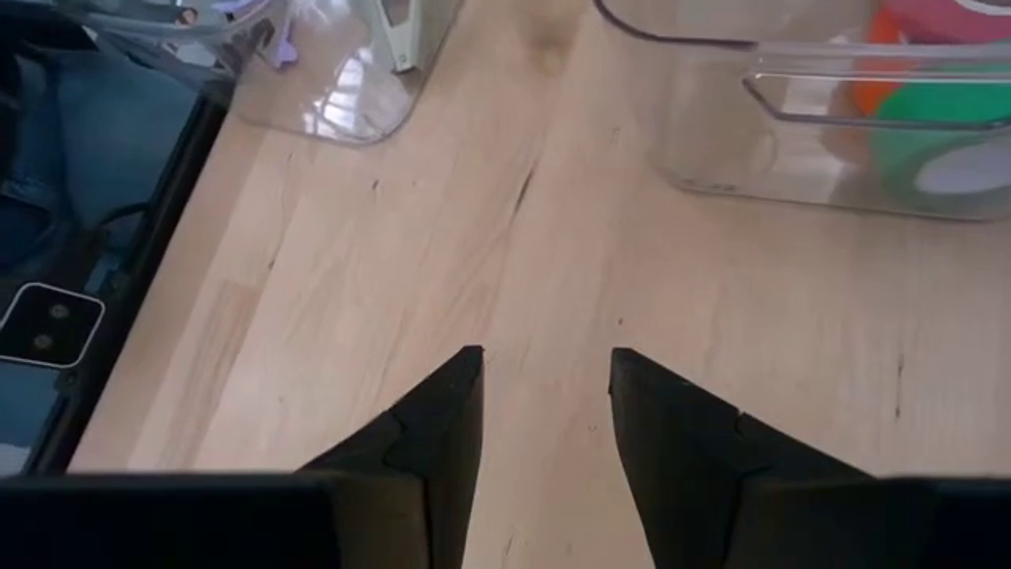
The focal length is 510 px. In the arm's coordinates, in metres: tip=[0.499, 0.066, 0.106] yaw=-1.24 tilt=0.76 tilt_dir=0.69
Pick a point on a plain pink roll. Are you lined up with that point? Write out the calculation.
Plain pink roll: pixel (942, 30)
Going straight down, the gripper lands at: (617, 416)
Gap right in the picture ≈ 0.122 m
Gap up in the picture ≈ 0.117 m
Picture right, in the arm's axes = (cos(yaw), sin(yaw)) = (cos(-1.24), sin(-1.24)) = (0.325, -0.946)
Picture up, in the arm's axes = (-sin(yaw), cos(yaw)) = (0.946, 0.325)
Move = gap right · picture right + gap up · picture up = 0.122 · (0.325, -0.946) + 0.117 · (0.946, 0.325) = (0.150, -0.077) m
Target = tip + move = (0.499, 0.066) + (0.150, -0.077) = (0.649, -0.011) m
Distance to move = √(0.150² + (-0.077)²) = 0.169 m
Lined up (within 0.02 m)? 0.169 ≥ 0.02, so no
